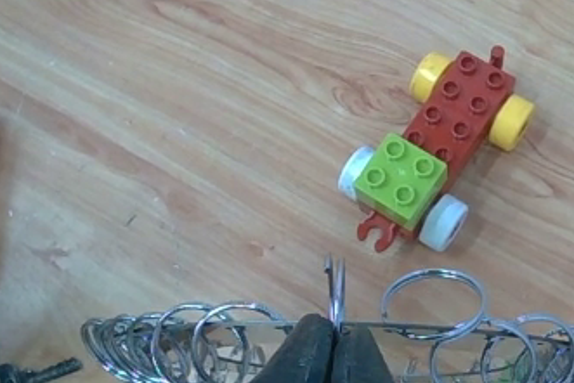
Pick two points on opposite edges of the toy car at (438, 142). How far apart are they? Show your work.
Actual size ≈ 11.2 cm
Edges: (380, 230), (501, 49)
Size in pixels = √((501 - 380)² + (230 - 49)²) = 218 px
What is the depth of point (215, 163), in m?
0.404
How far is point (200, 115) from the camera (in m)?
0.413
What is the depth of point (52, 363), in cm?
38.2
